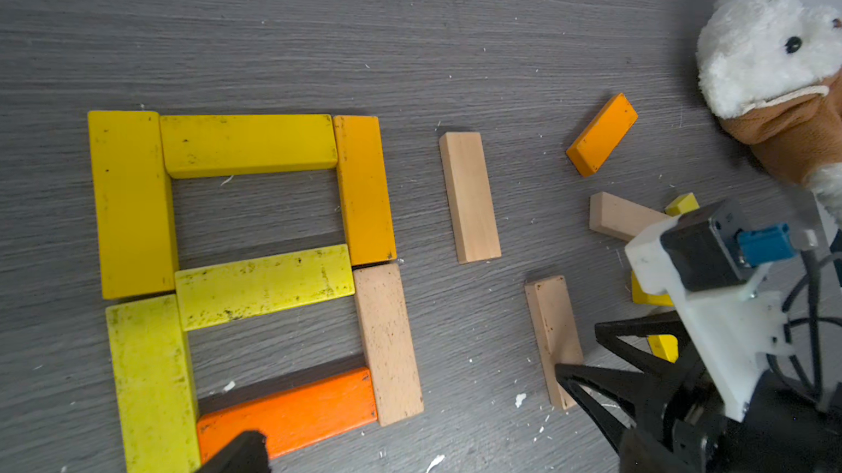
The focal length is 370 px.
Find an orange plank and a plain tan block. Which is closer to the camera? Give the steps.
Orange plank: pixel (298, 417), depth ≈ 20.1 cm
Plain tan block: pixel (473, 216), depth ≈ 26.4 cm
Comparison: 20.1 < 26.4
Answer: orange plank
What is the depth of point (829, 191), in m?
0.408
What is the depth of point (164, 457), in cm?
17.7
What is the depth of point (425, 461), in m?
0.239
